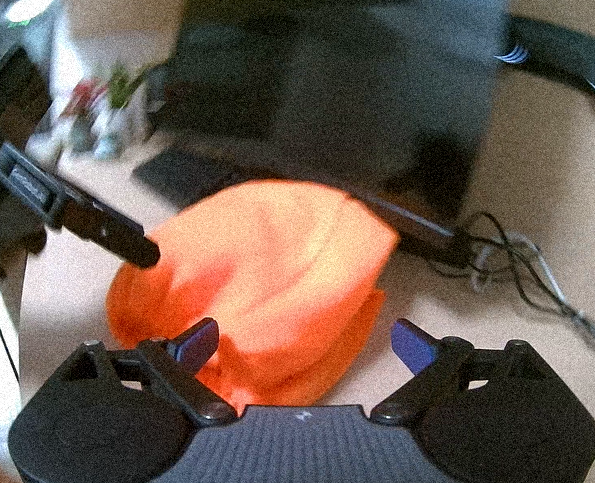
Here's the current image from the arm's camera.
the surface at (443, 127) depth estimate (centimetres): 22.6
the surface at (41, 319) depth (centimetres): 21.4
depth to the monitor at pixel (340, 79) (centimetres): 29.5
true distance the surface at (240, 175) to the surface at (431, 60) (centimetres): 30.2
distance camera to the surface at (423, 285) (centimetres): 32.3
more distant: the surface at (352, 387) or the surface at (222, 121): surface at (222, 121)
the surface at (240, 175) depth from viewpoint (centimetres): 44.0
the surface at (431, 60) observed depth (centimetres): 21.8
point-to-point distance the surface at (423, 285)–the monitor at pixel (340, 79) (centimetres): 23.9
